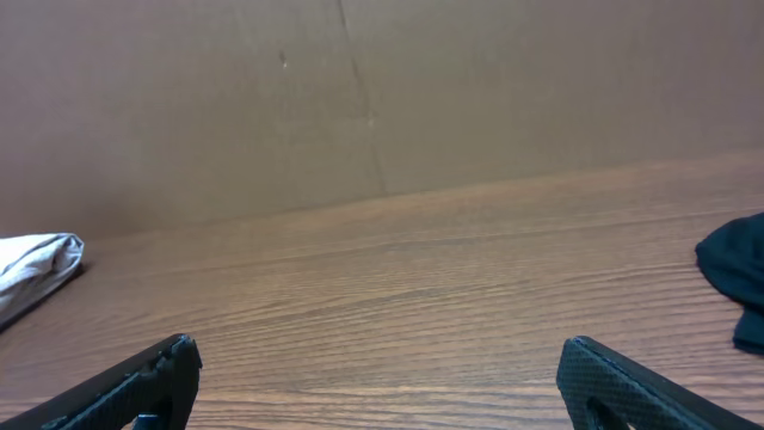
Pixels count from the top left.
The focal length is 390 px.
Input: how much distance between gripper fingers and the black garment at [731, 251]
(Unit: millimeters) Tell me briefly.
Output: roughly 403 millimeters
